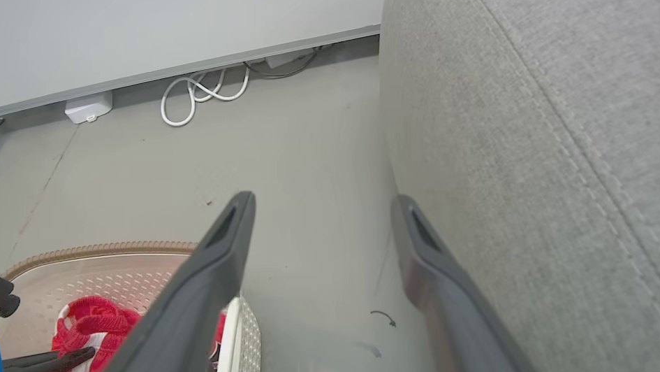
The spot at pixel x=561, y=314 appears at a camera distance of 5 inches.
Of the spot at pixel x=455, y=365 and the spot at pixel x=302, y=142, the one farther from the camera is the spot at pixel x=302, y=142.
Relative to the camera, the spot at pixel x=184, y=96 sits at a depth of 29 inches.
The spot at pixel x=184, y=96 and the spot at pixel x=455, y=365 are 32 inches apart.
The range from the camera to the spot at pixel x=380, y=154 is 22 inches.
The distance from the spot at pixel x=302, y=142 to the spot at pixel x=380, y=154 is 6 inches.
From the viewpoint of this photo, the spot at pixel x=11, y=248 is 22 inches away.
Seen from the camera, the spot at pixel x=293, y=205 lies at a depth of 21 inches.
